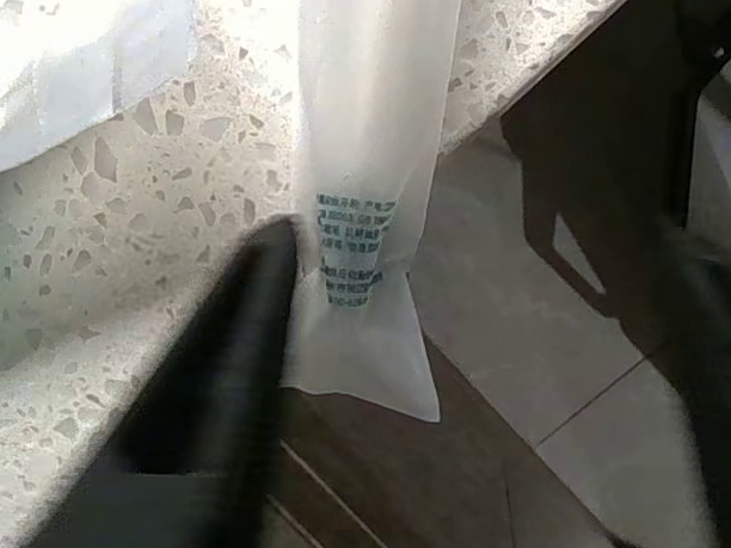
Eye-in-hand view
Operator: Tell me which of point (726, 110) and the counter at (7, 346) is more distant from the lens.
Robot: point (726, 110)
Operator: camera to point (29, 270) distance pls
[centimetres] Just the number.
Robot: 15.8
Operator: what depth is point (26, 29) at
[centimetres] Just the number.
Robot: 15.0
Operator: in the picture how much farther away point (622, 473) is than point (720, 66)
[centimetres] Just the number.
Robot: 29.7
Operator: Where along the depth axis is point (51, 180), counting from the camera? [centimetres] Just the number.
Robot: 15.4
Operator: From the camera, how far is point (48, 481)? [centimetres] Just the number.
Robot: 16.7
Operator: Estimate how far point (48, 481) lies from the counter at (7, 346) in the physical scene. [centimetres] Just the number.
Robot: 3.0
